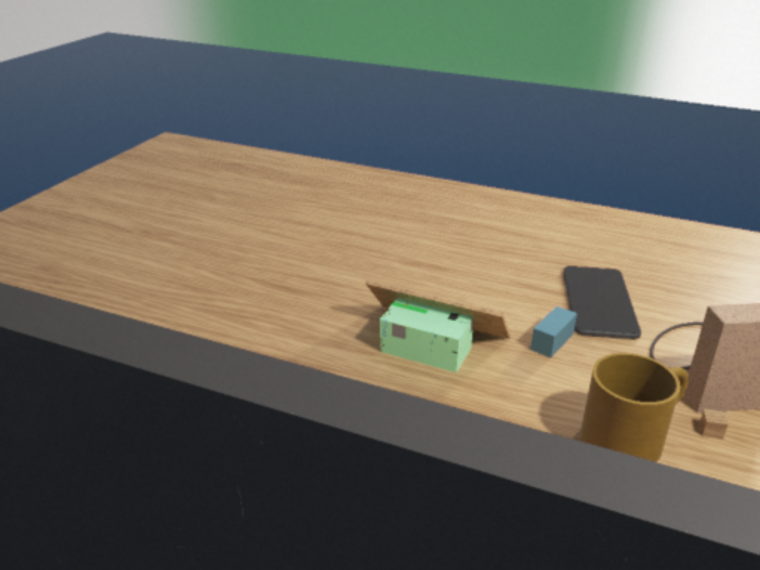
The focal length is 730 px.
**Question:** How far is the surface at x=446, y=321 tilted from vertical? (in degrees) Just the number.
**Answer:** 90

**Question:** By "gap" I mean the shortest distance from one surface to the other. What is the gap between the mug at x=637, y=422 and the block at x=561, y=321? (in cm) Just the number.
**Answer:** 9.8

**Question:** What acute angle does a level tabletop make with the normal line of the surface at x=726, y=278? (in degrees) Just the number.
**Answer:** 90

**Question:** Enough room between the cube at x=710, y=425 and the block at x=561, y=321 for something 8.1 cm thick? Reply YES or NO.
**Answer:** YES

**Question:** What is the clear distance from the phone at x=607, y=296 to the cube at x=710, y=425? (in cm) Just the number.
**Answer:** 14.3

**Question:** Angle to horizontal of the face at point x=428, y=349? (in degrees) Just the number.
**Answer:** 90

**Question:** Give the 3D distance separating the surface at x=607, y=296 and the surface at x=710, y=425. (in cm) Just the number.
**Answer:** 24.7

